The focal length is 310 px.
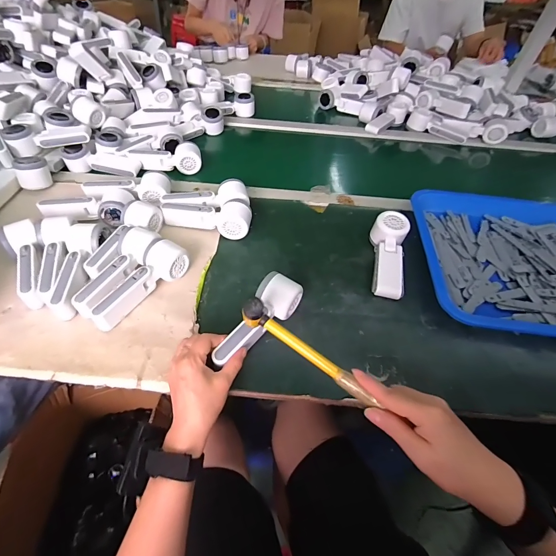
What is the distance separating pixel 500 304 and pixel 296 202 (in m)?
0.40

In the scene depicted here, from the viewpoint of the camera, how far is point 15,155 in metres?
0.62

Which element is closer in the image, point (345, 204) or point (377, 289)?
point (377, 289)

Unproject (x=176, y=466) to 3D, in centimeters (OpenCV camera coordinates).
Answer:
(-10.6, 19.4, 32.7)

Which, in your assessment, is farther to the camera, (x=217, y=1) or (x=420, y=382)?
(x=217, y=1)

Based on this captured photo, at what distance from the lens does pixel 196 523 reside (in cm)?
45.5

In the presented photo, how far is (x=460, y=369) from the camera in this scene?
0.47 meters

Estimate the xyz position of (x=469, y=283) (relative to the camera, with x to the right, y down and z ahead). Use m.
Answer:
(0.319, 0.008, 0.556)

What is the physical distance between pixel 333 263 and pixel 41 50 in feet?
2.94

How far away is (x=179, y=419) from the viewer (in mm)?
351

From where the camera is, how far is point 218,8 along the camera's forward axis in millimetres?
1389

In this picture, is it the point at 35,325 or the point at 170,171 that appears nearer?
the point at 35,325

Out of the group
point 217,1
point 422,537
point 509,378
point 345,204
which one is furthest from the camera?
point 217,1

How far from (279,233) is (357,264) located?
0.16m

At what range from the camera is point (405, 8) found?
4.959 feet

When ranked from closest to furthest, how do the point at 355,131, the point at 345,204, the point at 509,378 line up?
the point at 509,378, the point at 345,204, the point at 355,131

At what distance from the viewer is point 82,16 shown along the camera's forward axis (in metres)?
0.87

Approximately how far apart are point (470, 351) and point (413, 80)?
95.1 centimetres

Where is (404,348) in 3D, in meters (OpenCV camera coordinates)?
(0.179, 0.100, 0.472)

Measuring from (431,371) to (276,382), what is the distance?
0.21 m

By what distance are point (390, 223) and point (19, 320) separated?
614 mm

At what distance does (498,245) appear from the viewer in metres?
0.63

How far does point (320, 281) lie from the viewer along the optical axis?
54.2 centimetres
